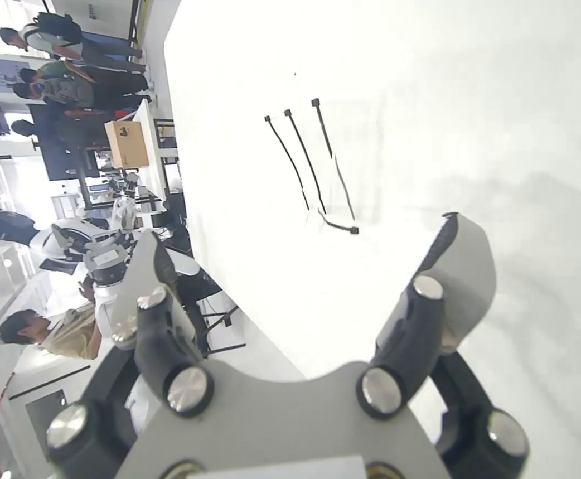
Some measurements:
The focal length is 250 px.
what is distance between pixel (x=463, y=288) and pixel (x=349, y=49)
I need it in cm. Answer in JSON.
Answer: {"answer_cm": 17.0}
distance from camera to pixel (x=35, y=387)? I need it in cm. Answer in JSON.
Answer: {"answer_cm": 398.0}
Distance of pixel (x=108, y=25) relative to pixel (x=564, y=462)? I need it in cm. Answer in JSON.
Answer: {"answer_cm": 499.4}
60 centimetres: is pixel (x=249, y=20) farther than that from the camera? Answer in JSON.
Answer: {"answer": false}
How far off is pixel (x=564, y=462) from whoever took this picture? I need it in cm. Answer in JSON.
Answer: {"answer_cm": 13.1}
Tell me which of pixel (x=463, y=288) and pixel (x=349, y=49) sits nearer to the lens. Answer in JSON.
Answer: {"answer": "pixel (x=463, y=288)"}
